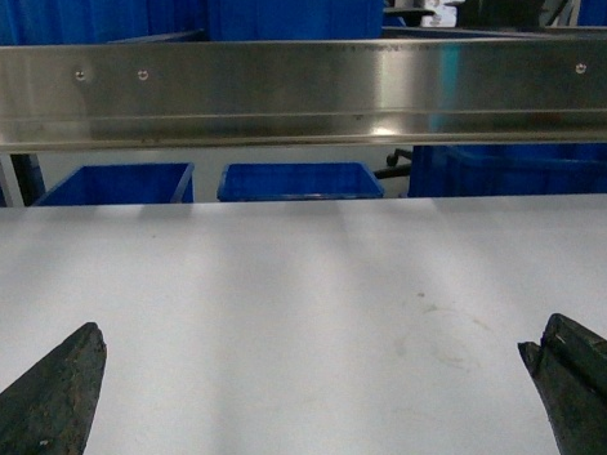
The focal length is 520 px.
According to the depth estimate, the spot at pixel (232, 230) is 53.8 centimeters from the camera.
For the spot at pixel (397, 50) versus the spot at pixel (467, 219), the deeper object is the spot at pixel (467, 219).
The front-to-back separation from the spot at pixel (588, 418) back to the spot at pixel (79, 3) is 44.2 centimeters.
